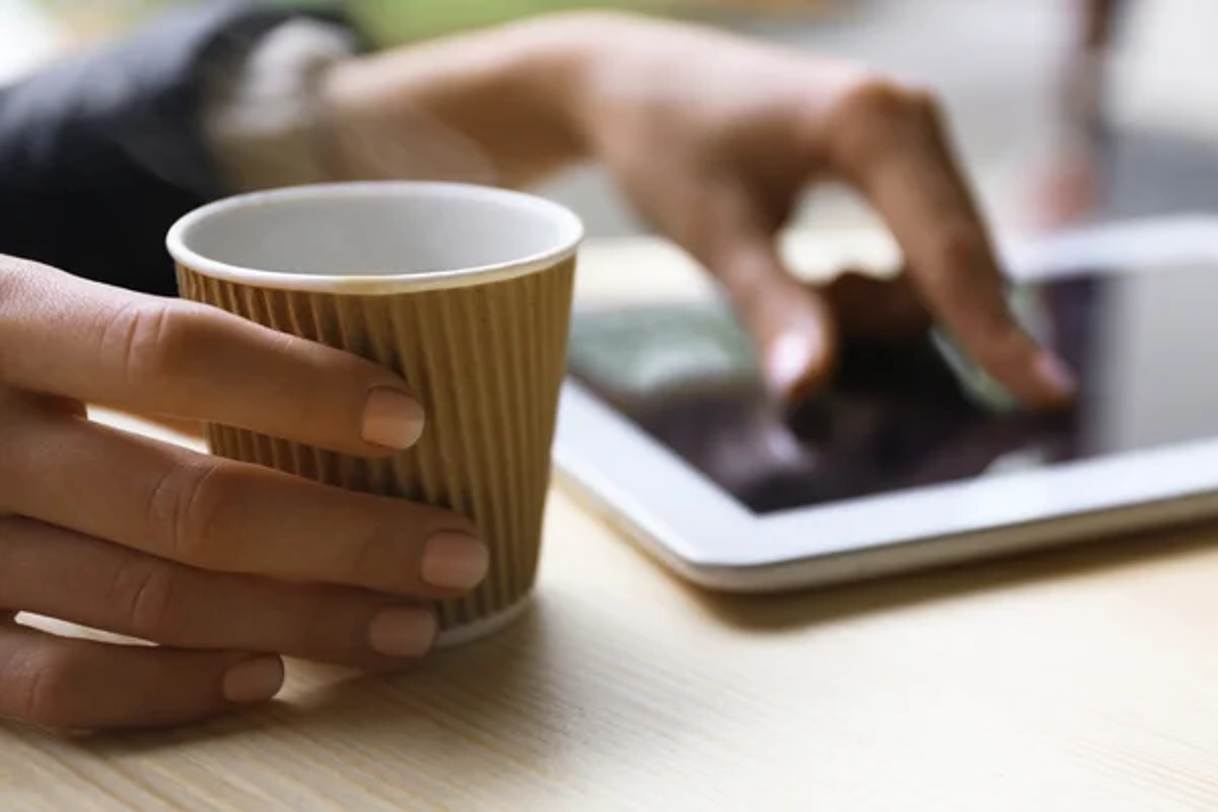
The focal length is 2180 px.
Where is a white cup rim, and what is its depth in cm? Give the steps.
Position in the image: (376, 283)
Edge pixels: (165, 242), (583, 234)
Apparent size = sqrt((583 - 165)**2 + (242 - 234)**2) = 418 px
Physical size ~ 7.9 cm
Depth = focal length * physical size / apparent size = 2180 * 7.9 / 418 = 41.2 cm
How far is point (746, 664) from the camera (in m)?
0.428
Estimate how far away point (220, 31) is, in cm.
59.6
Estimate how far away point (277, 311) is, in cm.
40.1
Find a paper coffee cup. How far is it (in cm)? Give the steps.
Position in the image: (419, 325)
Edge pixels: (293, 187), (540, 540)
Apparent size = sqrt((540 - 293)**2 + (540 - 187)**2) = 431 px
Physical size ~ 8.4 cm
Depth = focal length * physical size / apparent size = 2180 * 8.4 / 431 = 42.5 cm
